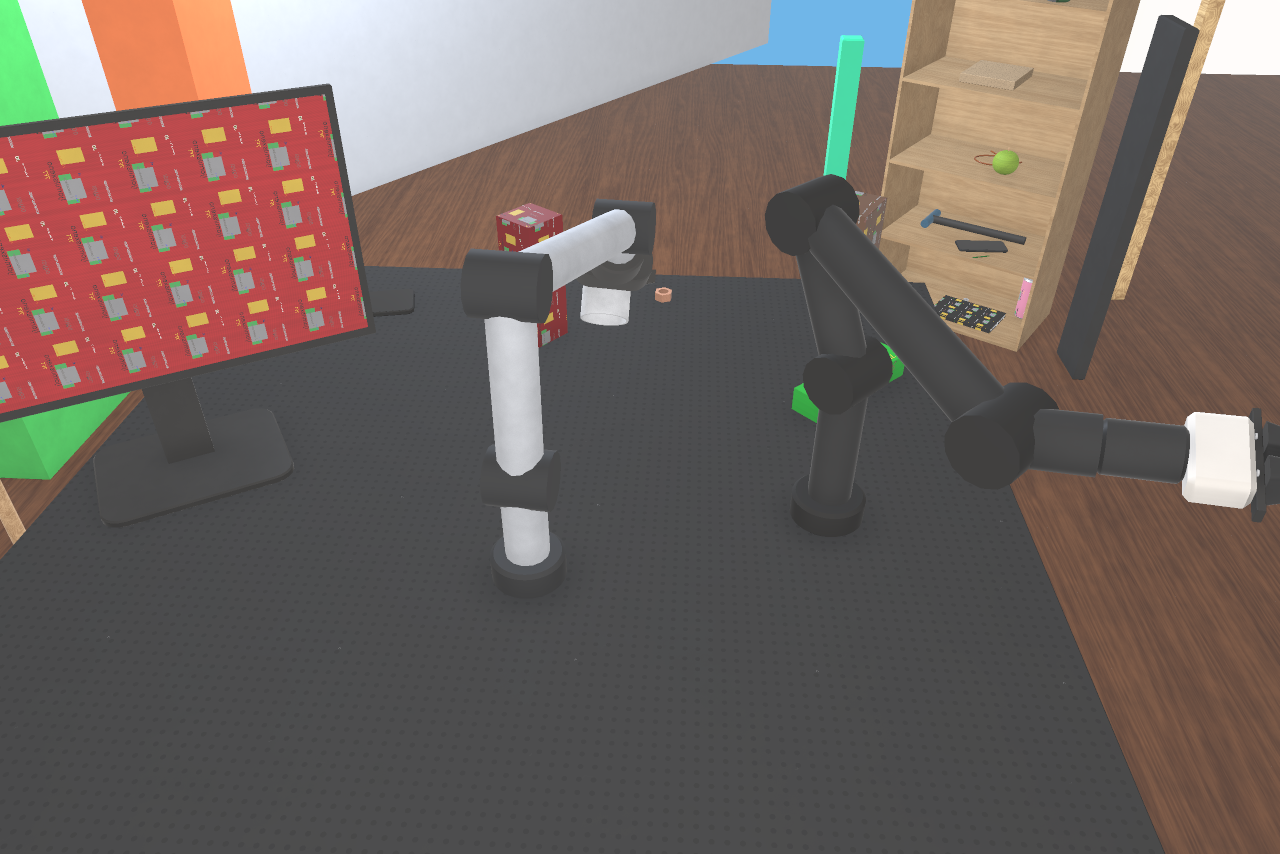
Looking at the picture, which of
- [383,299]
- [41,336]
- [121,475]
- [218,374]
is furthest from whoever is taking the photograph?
[383,299]

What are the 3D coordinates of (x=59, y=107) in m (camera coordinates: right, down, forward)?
(-1.773, -0.976, 2.864)

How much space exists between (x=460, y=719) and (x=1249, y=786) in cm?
149.4

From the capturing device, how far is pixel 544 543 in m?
0.99

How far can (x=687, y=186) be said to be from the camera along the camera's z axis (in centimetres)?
394.3

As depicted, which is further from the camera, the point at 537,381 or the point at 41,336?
the point at 41,336

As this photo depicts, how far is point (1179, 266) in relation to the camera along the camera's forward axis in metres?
3.34

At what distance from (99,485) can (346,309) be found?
0.36 metres

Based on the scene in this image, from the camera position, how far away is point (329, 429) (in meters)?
1.25

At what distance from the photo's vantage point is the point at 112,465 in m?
1.17

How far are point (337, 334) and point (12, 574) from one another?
1.447 feet

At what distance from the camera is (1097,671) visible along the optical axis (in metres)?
1.84

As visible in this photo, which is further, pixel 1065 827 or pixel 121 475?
pixel 121 475

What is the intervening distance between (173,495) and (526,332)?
0.56 metres

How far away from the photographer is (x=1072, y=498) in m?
2.28

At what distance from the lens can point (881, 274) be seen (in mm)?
852

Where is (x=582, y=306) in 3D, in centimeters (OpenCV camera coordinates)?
(-8.1, -17.0, 132.6)

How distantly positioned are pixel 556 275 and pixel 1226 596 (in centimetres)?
182.6

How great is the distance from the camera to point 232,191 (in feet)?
3.39

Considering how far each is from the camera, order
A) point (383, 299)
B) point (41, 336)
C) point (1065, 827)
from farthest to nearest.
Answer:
point (383, 299) > point (41, 336) > point (1065, 827)

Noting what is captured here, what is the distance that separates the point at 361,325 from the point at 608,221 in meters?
0.37

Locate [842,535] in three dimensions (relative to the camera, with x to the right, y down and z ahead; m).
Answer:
(0.232, 0.125, 1.076)
